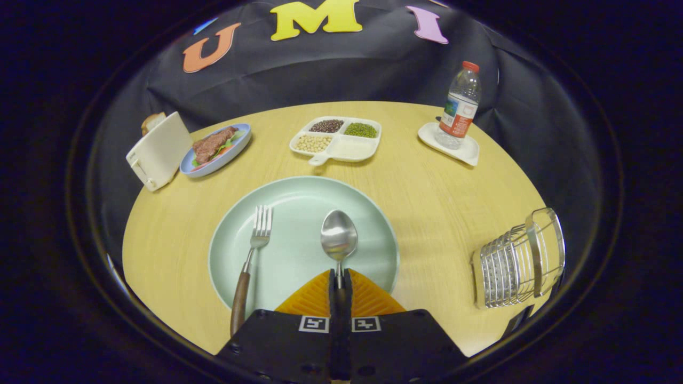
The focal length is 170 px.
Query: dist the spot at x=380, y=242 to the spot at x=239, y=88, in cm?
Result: 78.4 centimeters
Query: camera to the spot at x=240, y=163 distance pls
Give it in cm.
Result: 28.7 centimeters
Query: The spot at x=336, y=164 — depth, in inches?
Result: 10.9 inches
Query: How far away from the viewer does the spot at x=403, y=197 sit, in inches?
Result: 8.9 inches
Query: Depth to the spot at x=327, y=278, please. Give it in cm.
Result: 12.1 centimeters
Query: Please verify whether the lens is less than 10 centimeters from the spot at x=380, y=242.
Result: No
